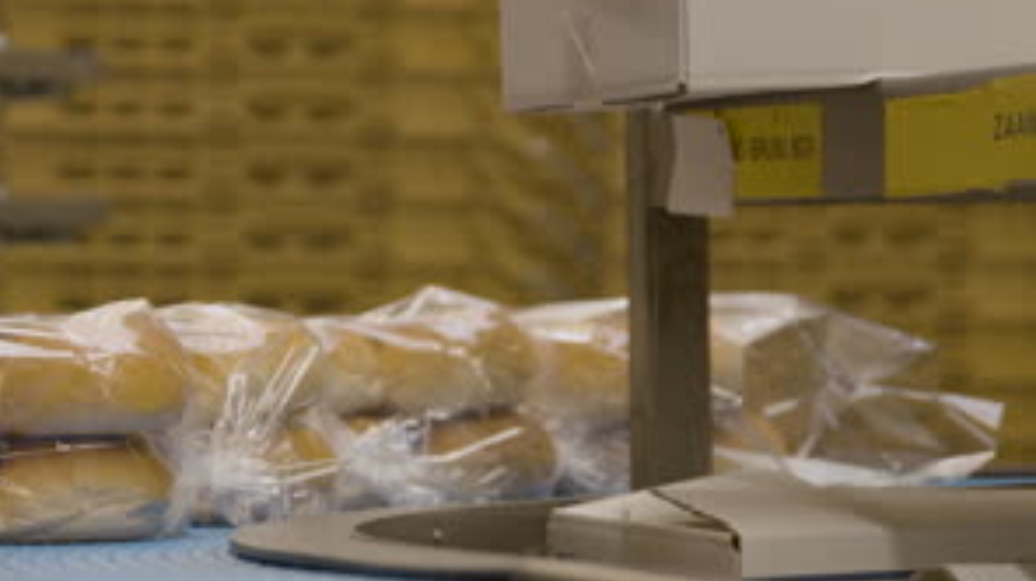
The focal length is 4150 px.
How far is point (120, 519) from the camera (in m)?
1.967
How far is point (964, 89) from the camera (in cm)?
185.7
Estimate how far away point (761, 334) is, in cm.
223.3
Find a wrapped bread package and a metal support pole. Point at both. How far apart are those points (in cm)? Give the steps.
Wrapped bread package: at (761, 397), depth: about 222.8 cm
Metal support pole: at (666, 316), depth: about 202.8 cm
Gap in the image plane: about 8.3 cm
Depth gap = 222.8 - 202.8 = 20.0 cm
Distance = sqrt(gap in the image plane^2 + depth gap^2) = sqrt(8.3^2 + 20.0^2) = 21.7 cm
